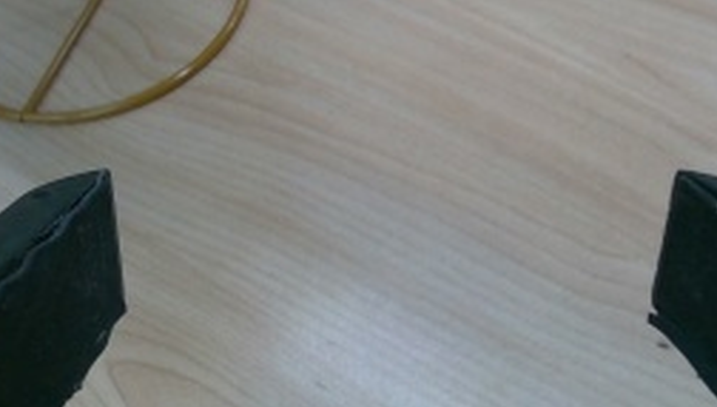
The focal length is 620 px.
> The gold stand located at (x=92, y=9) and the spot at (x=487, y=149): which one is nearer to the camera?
spot at (x=487, y=149)
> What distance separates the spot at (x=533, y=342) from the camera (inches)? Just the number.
8.6
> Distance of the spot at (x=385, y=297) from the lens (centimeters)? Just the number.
22.7
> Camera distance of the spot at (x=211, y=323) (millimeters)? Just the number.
225
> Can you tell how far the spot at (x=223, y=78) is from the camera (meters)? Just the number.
0.278
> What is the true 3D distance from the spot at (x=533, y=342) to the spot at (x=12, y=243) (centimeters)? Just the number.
18.5
